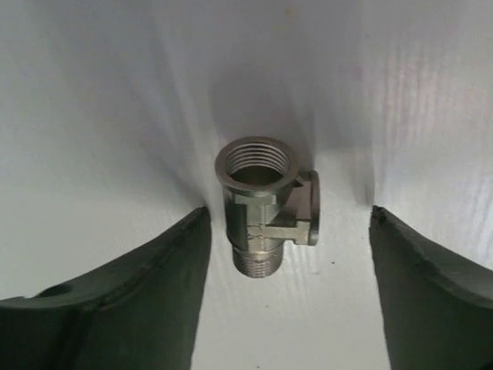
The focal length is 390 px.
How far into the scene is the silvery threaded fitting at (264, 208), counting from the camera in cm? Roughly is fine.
12 centimeters
